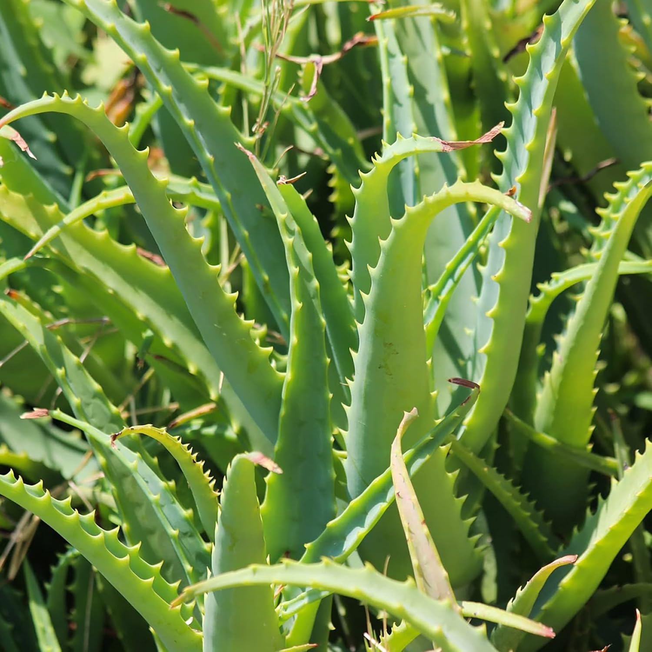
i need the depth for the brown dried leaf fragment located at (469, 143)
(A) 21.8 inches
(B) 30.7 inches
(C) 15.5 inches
B
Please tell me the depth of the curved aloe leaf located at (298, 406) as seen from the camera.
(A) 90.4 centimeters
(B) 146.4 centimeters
A
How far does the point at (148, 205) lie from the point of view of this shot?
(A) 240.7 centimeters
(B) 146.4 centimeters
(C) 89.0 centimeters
C
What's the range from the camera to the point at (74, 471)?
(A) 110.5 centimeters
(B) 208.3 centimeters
A
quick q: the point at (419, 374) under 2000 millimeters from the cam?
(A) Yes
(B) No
A
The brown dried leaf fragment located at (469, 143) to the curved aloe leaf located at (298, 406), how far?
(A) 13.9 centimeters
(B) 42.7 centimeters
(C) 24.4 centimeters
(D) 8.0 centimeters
C
